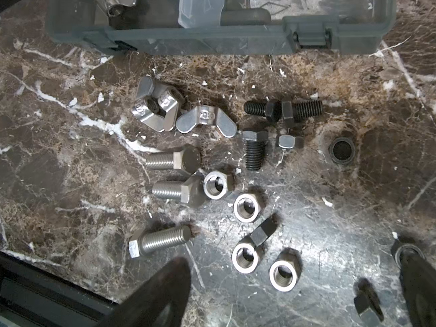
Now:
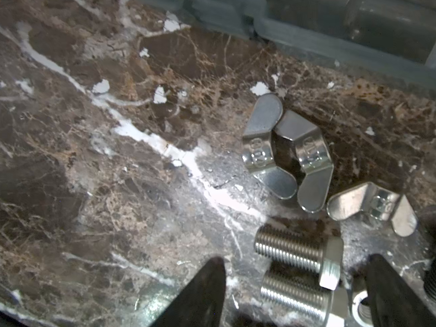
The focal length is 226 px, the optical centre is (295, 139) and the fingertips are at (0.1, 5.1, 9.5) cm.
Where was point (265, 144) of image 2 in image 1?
[142, 101]
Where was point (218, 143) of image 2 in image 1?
[130, 114]
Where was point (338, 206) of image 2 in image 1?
[183, 124]
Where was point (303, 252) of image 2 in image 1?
[168, 158]
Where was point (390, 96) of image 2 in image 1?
[210, 61]
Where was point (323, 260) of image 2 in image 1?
[173, 154]
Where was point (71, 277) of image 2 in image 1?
[60, 224]
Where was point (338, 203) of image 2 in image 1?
[183, 122]
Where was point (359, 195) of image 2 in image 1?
[194, 114]
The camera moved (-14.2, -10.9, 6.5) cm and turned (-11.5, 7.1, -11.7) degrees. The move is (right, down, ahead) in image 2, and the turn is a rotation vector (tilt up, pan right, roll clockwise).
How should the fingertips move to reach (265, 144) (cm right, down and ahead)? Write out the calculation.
Same point in image 1: (142, 101)
Lens distortion: small
Without the rotation = (142, 101) rotated by (11.5, -7.1, 11.7) degrees = (101, 6)
Shift in x = 101 - 265 = -164 px
Pixels from centre = 101 - 295 = -194 px
Depth = (focal length * move right - pixels from centre * move ahead) / shift = (226 * (-14.2) - (-194) * 6.5) / (-164) = (-3209.2 - (-1261)) / (-164) = -1948.2 / (-164) = 11.9 cm
Right of the camera = (x - centre x) * depth / focal length = (265 - 295) * 11.9 / 226 = -1.6 cm
Down from the camera = (y - centre y) * depth / focal length = (144 - 139) * 11.9 / 226 = 0.3 cm
From the fingertips = (right, down, depth) - fingertips = (-1.6, 0.3, 11.9) - (0.1, 5.1, 9.5) = (-1.7, -4.8, 2.4) cm
If I closed now, would that point be between the fingertips? no
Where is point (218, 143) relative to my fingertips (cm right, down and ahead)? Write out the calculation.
Same point in image 1: (130, 114)
Lens distortion: small
Without the rotation = (130, 114) rotated by (11.5, -7.1, 11.7) degrees = (85, 18)
Shift in x = 85 - 218 = -133 px
Pixels from centre = 85 - 295 = -210 px
Depth = (focal length * move right - pixels from centre * move ahead) / shift = (226 * (-14.2) - (-210) * 6.5) / (-133) = (-3209.2 - (-1365)) / (-133) = -1844.2 / (-133) = 13.9 cm
Right of the camera = (x - centre x) * depth / focal length = (218 - 295) * 13.9 / 226 = -4.7 cm
Down from the camera = (y - centre y) * depth / focal length = (143 - 139) * 13.9 / 226 = 0.2 cm
From the fingertips = (right, down, depth) - fingertips = (-4.7, 0.2, 13.9) - (0.1, 5.1, 9.5) = (-4.8, -4.9, 4.4) cm
If I closed now, would that point be between the fingertips? no
